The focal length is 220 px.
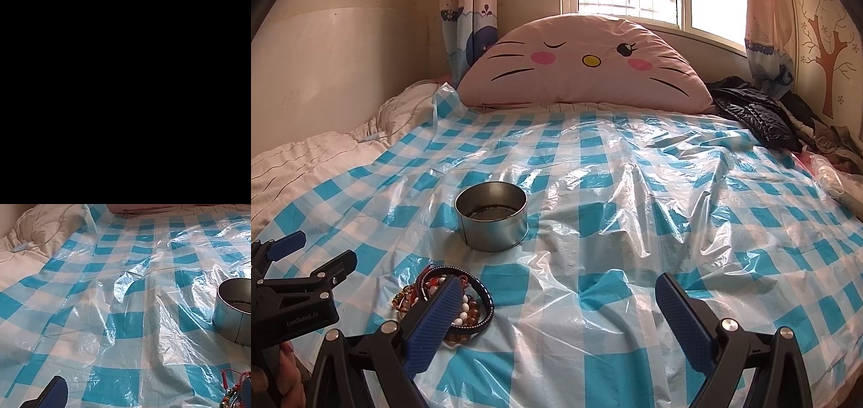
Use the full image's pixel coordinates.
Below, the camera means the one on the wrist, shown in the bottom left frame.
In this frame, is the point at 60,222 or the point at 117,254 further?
the point at 60,222

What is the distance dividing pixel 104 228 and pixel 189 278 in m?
0.478

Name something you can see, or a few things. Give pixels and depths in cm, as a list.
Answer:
- blue checked plastic sheet (119, 387): 21.9 cm
- round metal tin (247, 317): 22.3 cm

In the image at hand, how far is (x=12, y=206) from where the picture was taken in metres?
0.780

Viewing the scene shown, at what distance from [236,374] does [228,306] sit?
8.3 cm

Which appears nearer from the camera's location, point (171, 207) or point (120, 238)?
point (120, 238)

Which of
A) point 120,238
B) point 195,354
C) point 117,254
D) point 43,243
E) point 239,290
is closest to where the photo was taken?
point 195,354

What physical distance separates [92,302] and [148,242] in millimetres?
353

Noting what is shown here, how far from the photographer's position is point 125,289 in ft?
1.275

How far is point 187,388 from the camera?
0.189 metres

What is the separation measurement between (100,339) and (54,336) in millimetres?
63

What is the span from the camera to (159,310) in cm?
31.5

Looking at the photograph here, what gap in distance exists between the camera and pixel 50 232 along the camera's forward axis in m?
0.651

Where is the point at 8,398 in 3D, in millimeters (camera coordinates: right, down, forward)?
(-122, 90, 182)

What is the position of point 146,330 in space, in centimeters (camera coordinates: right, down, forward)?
(2.8, 3.4, 29.5)

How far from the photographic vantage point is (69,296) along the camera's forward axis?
1.247 ft

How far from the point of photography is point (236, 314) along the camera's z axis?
0.231 metres

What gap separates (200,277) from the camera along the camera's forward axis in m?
0.375
